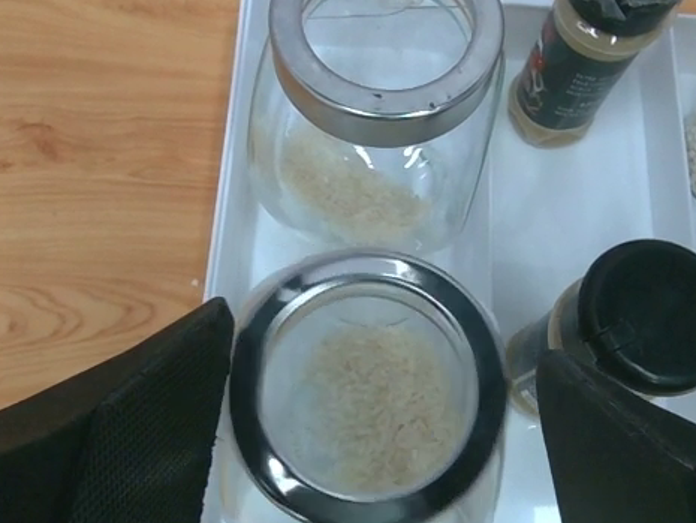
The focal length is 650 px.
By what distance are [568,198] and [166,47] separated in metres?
0.20

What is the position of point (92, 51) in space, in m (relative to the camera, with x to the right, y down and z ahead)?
(-0.119, -0.098, 0.311)

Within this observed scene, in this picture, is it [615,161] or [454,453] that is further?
[615,161]

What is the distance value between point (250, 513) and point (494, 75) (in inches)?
5.35

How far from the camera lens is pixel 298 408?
0.15m

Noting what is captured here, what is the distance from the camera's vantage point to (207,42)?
12.32 inches

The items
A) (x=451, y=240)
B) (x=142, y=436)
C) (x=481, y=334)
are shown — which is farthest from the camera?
(x=451, y=240)

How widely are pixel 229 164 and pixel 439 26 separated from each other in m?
0.10

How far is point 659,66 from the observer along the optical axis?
0.926 feet

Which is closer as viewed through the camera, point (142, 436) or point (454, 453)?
point (142, 436)

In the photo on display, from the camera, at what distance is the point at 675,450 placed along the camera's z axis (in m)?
0.09

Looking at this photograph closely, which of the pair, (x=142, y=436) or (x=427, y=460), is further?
(x=427, y=460)

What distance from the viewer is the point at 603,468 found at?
0.10 meters

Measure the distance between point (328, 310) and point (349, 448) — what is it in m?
0.03

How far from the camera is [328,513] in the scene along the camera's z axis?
0.460 feet

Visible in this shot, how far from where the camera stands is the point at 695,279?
0.528ft

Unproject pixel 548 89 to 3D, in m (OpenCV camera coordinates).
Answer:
(0.081, -0.069, 0.257)

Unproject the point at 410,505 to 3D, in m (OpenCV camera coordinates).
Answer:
(0.014, 0.053, 0.139)

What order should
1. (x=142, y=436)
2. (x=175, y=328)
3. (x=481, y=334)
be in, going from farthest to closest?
1. (x=481, y=334)
2. (x=175, y=328)
3. (x=142, y=436)

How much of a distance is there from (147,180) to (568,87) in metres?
0.18

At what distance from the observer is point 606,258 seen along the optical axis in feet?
0.54

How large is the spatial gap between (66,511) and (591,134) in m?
0.28

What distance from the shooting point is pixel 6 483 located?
0.07 metres
